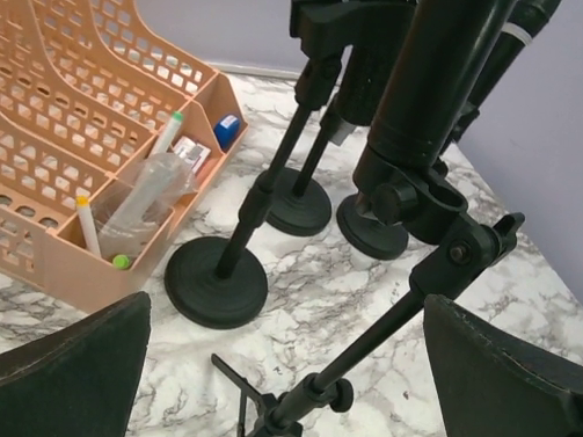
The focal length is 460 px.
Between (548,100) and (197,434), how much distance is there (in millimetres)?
801

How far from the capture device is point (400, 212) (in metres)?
0.185

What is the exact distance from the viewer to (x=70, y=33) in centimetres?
53.7

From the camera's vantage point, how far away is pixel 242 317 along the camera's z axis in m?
0.460

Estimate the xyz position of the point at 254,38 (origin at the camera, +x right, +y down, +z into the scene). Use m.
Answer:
(-0.061, -0.300, 0.779)

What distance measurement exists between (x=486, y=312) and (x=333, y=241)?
9.81 inches

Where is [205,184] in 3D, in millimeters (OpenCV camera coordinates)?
(-96, -37, 519)

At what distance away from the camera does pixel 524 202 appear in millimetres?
854

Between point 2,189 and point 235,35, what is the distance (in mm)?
450

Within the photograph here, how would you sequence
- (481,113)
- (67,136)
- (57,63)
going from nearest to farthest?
(67,136)
(57,63)
(481,113)

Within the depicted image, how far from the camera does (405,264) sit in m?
0.630

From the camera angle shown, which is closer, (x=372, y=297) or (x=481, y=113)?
(x=372, y=297)

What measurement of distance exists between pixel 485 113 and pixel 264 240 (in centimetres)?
60.9

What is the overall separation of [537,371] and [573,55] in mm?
876

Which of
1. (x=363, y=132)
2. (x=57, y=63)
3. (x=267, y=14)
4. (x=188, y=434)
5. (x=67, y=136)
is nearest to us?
(x=188, y=434)

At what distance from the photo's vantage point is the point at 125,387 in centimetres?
12.6

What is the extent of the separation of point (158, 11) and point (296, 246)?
404mm

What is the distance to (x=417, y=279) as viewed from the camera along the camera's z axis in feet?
0.643

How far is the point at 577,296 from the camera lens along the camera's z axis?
0.778 m

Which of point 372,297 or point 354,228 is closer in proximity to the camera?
point 372,297

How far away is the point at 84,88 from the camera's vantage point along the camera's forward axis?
574 mm

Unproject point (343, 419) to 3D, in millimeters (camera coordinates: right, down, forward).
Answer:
(52, 201, 441)
